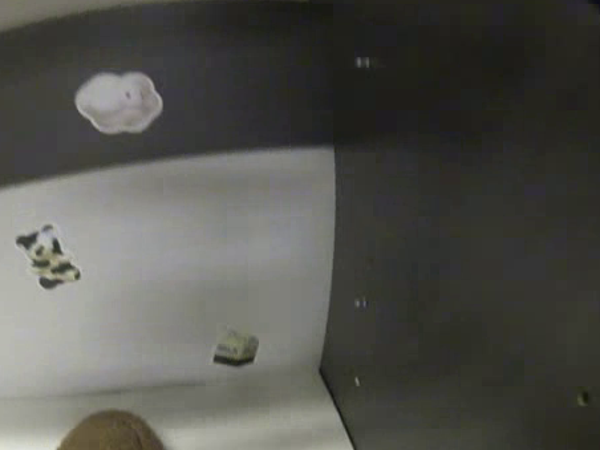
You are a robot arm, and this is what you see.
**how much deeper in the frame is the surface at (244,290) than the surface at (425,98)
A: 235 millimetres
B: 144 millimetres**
B

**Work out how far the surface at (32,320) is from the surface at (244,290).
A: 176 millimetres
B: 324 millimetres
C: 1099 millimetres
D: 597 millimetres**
A

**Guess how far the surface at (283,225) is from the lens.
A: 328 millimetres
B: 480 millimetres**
A

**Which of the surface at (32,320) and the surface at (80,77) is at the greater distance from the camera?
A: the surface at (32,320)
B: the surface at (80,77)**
A

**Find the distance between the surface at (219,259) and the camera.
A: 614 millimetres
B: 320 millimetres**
B

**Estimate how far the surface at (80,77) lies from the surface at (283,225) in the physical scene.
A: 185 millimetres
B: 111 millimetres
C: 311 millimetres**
A

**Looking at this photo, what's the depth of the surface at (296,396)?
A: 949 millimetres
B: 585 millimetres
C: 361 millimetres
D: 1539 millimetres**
C

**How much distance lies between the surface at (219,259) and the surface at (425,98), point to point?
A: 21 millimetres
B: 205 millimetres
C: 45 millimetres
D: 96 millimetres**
B

